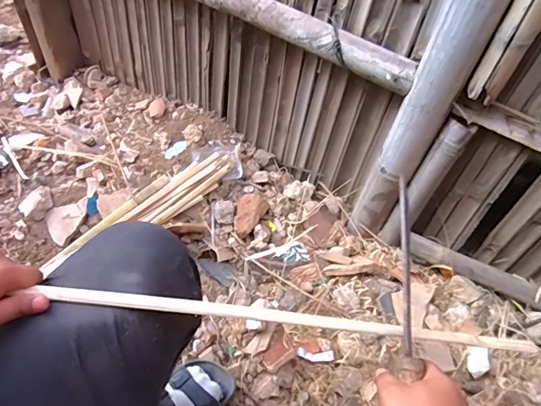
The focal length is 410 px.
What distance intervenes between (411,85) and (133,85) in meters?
0.775

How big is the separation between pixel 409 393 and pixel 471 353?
1.549 ft

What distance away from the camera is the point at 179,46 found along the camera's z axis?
3.220ft

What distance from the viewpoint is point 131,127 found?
3.470ft

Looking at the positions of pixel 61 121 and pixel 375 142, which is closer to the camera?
pixel 375 142

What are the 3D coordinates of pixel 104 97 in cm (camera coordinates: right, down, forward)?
(-46.1, -29.3, 112.4)

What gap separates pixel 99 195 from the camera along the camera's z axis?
0.915m

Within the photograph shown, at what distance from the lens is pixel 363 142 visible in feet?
2.990

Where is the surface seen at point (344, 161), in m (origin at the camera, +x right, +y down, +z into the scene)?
(0.169, -0.094, 0.957)

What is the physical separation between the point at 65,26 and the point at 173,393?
0.991 m

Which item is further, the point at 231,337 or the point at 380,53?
the point at 231,337

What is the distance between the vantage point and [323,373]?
2.617 ft

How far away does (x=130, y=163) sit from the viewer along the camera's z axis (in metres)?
0.974

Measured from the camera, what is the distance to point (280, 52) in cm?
86.3

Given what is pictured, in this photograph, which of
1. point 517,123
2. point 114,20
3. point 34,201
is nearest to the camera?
point 517,123

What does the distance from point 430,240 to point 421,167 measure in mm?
190

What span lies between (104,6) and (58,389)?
94.5 centimetres

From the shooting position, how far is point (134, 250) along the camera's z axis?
470mm

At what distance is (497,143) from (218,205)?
564 mm

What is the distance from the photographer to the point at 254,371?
787mm

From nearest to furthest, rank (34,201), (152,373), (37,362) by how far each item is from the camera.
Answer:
(37,362)
(152,373)
(34,201)

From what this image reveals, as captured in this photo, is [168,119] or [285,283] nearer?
[285,283]

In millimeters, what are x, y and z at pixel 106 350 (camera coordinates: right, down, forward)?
(-170, 153, 421)
